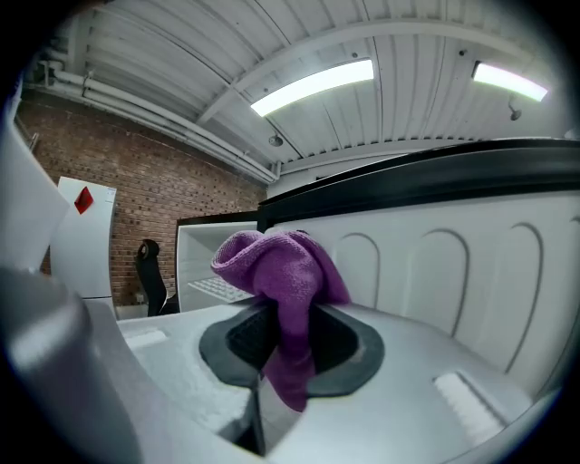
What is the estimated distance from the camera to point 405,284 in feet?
0.226

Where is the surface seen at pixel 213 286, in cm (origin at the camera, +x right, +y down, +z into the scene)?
(-25.5, 19.3, 39.8)

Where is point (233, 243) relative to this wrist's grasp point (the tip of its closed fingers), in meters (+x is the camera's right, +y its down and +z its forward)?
(-0.040, -0.041, 0.000)

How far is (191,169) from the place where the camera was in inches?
64.41

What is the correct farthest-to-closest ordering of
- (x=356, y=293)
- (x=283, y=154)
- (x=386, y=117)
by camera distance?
(x=283, y=154) → (x=386, y=117) → (x=356, y=293)

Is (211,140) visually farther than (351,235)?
Yes

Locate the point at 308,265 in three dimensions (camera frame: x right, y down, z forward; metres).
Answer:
(0.012, 0.025, 0.090)

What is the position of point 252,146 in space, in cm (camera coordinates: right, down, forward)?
(-69.4, -147.6, 221.9)

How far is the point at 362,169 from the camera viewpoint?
88 mm

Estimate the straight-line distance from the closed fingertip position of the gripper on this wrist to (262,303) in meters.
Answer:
0.028

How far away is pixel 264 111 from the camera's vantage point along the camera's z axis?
115.0 centimetres

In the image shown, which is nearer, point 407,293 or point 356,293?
point 407,293

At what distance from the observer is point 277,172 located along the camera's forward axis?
2726 mm

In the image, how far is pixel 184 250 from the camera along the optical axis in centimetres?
38.5

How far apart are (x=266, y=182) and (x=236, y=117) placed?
5.105ft

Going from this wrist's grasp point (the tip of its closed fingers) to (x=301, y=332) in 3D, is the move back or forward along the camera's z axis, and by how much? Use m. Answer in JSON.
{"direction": "back", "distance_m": 0.025}

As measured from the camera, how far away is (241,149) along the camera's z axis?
2.154 m

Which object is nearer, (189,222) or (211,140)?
(189,222)

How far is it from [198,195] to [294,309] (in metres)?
2.221

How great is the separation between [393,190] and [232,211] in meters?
2.517

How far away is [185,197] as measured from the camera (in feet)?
5.213

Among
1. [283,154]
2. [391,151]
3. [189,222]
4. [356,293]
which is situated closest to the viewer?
[356,293]

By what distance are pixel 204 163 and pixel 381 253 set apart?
7.983ft

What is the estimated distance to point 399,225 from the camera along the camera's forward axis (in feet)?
0.247

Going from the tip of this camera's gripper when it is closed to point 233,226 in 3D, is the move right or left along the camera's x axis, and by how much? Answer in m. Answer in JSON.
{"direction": "left", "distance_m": 0.111}

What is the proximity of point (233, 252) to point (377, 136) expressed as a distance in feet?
8.711

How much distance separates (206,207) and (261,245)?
2207 millimetres
